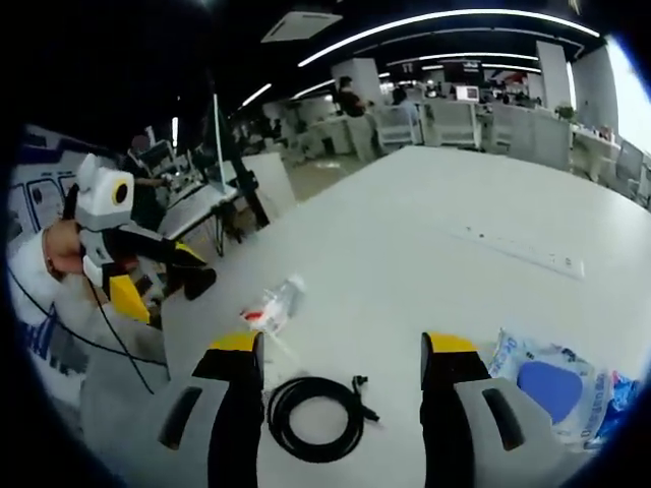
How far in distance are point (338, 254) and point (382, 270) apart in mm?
102

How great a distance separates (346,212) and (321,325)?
0.32m

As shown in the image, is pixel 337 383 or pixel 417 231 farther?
pixel 417 231

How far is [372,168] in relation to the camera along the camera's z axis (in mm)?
798

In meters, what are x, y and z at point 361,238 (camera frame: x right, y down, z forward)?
(0.049, 0.003, 0.443)

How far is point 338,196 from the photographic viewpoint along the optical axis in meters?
0.65

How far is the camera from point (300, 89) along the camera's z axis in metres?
4.34

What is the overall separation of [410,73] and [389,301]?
3.48 metres

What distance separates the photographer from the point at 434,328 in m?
0.24

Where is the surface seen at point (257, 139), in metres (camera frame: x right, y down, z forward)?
(-1.910, -2.326, 4.541)

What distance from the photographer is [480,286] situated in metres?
0.27

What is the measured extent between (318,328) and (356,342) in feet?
0.20

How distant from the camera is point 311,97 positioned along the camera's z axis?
14.576 feet

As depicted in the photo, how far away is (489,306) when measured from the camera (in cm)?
23.3

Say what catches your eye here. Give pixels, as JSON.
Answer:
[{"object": "black cable coil", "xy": [315, 417]}]

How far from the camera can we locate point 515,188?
17.42 inches

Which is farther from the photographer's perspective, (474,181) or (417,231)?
(474,181)

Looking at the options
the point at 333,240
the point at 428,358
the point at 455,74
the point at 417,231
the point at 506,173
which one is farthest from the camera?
the point at 455,74
